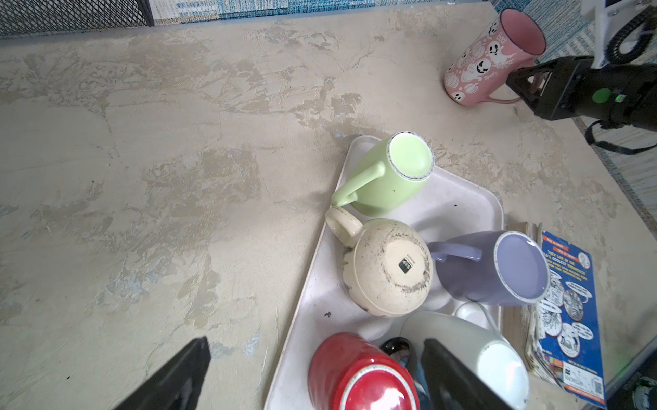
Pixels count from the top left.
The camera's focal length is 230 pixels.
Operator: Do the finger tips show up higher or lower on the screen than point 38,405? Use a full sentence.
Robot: In the photo, the finger tips appear higher than point 38,405.
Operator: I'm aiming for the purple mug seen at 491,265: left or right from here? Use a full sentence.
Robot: Relative to my fingers, the purple mug seen at 491,265 is on my right.
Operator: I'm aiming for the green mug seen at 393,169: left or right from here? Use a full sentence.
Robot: Relative to my fingers, the green mug seen at 393,169 is on my right.
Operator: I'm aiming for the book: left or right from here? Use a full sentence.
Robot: Relative to my fingers, the book is on my right.
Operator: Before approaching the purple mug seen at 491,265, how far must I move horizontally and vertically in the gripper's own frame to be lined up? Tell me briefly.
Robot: Shift 19.9 cm to the right and 9.0 cm down.
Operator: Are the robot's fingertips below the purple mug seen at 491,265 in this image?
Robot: Yes.
